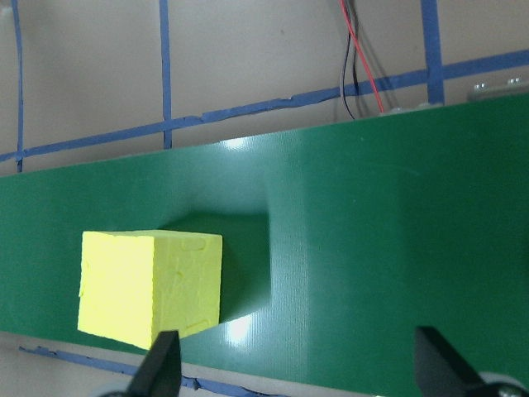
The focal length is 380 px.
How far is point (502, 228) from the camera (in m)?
0.19
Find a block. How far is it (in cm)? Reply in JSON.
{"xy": [151, 281], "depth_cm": 20.5}
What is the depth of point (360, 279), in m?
0.21
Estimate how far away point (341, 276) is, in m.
0.22
